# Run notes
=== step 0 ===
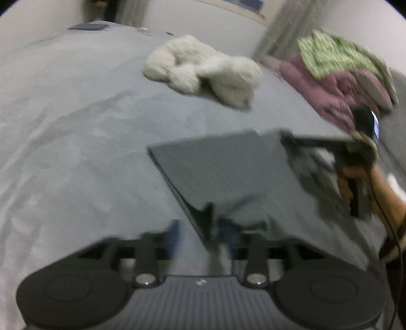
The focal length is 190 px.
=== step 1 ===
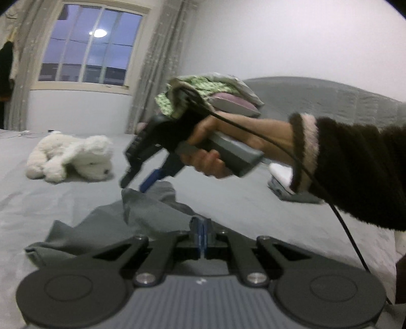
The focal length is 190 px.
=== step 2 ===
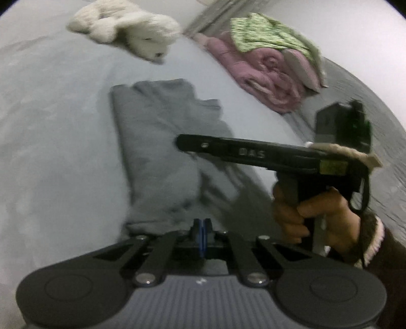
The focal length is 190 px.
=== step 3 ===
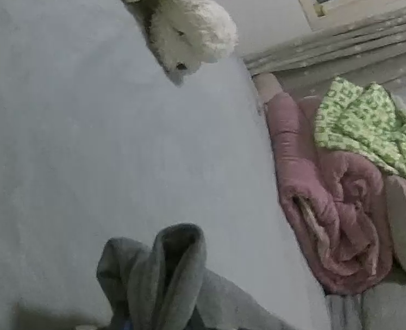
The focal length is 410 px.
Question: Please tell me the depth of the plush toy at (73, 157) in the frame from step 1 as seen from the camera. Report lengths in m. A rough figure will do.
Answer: 0.40

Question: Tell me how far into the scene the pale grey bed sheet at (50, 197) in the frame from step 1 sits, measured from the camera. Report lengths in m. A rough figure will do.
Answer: 0.30

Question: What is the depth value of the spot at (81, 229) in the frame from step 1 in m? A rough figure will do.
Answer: 0.24

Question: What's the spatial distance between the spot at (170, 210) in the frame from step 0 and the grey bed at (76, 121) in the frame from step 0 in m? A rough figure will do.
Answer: 0.18

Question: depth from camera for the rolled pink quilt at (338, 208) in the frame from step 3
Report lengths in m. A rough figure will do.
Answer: 1.12

